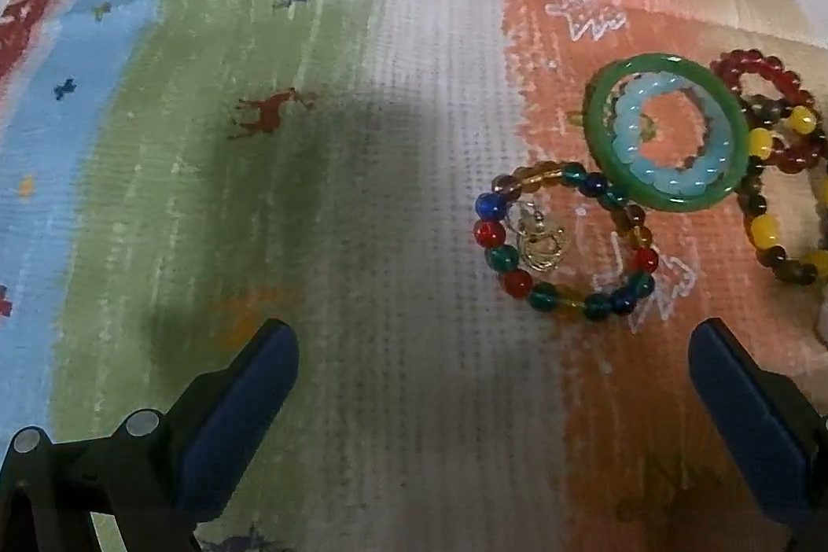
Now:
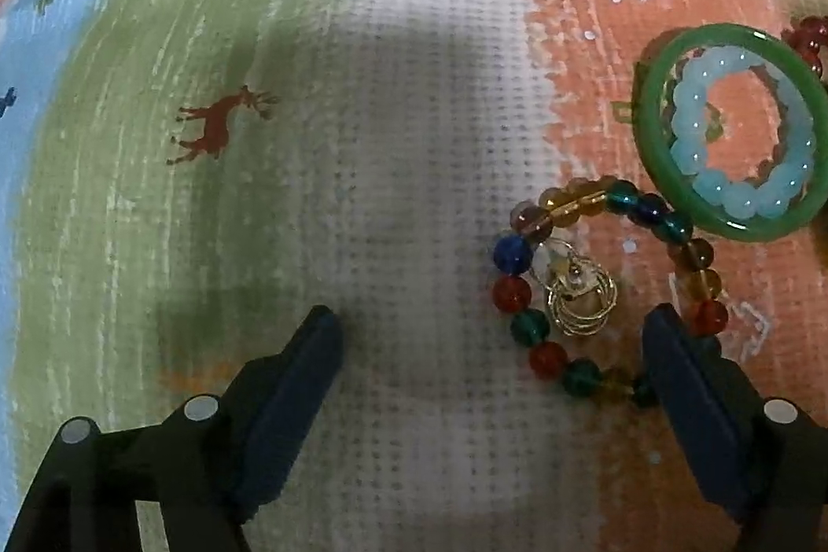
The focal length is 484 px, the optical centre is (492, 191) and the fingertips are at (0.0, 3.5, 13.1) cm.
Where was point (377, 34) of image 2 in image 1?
[395, 57]
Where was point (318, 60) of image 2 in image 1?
[352, 71]
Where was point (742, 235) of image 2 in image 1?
[670, 207]
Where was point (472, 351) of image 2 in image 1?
[461, 276]
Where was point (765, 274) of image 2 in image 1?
[690, 237]
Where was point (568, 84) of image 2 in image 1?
[535, 98]
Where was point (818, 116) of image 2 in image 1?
[735, 124]
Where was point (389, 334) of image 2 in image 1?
[397, 261]
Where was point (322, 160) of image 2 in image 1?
[353, 140]
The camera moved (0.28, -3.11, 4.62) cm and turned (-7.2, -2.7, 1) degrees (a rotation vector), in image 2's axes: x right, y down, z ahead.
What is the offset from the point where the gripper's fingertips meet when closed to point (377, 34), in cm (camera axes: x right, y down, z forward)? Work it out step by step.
Same point in image 1: (395, 57)
Lens distortion: small
Corrected for the turn = (395, 57) rotated by (7.2, 2.7, -1) degrees = (412, -8)
Parallax in y = -8 - 34 = -42 px
Pixels from centre = -8 - 191 = -199 px
Depth = (focal length * move down - pixels from centre * move ahead) / parallax = (484 * (-3.11) - (-199) * 4.62) / (-42) = (-1505.24 - (-919.38)) / (-42) = -585.86 / (-42) = 13.9 cm
Right of the camera: about -3.5 cm
Down from the camera: about -4.7 cm
Offset = (right, down, depth) - fingertips = (-3.5, -4.7, 13.9) - (0.0, 3.5, 13.1) = (-3.5, -8.2, 0.8) cm
Would the fingertips close on that exact spot? no
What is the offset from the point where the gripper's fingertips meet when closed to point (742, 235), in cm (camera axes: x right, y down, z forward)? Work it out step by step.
Same point in image 1: (670, 207)
Lens distortion: significant, but it mostly cancels in the depth
Corrected for the turn = (670, 207) rotated by (7.2, 2.7, -1) degrees = (697, 142)
Parallax in y = 142 - 235 = -93 px
Pixels from centre = 142 - 191 = -49 px
Depth = (focal length * move down - pixels from centre * move ahead) / parallax = (484 * (-3.11) - (-49) * 4.62) / (-93) = (-1505.24 - (-226.38)) / (-93) = -1278.86 / (-93) = 13.8 cm
Right of the camera: about 7.9 cm
Down from the camera: about 1.4 cm
Offset = (right, down, depth) - fingertips = (7.9, 1.4, 13.8) - (0.0, 3.5, 13.1) = (7.9, -2.1, 0.7) cm
Would the fingertips close on that exact spot? no
